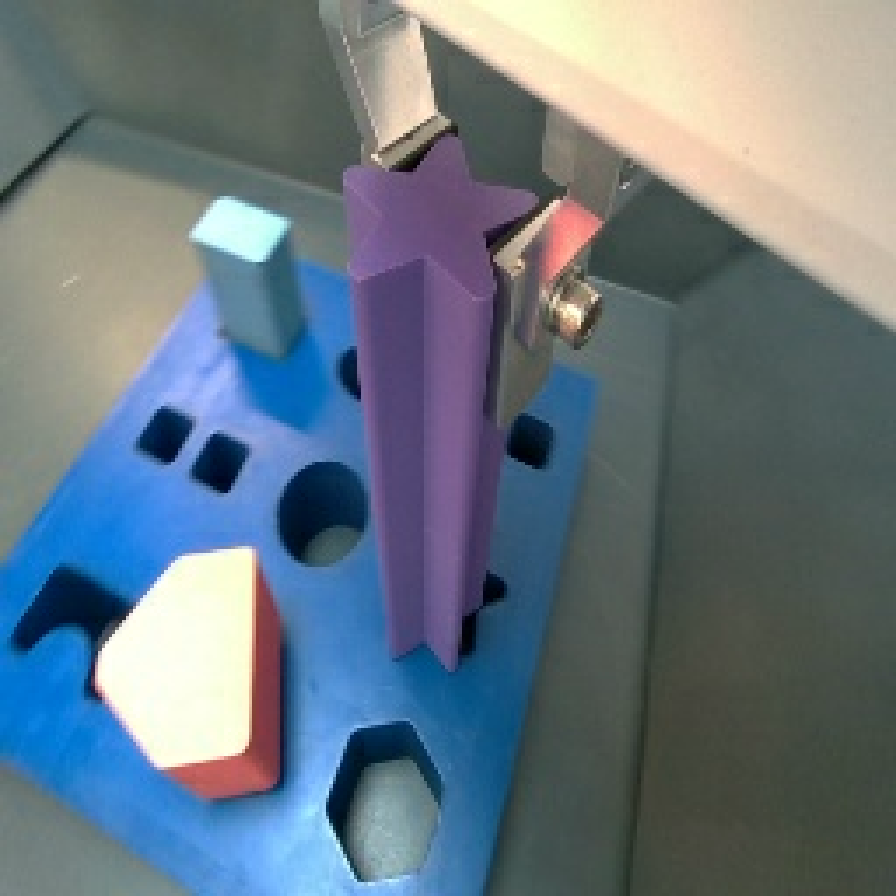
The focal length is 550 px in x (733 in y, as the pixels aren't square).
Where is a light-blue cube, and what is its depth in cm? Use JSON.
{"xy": [243, 246], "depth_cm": 25.7}
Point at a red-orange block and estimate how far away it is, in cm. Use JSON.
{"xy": [190, 673], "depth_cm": 17.1}
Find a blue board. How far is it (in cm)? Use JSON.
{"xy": [215, 442], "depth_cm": 27.4}
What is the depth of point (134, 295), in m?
0.379
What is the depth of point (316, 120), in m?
0.403
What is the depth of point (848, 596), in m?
0.216
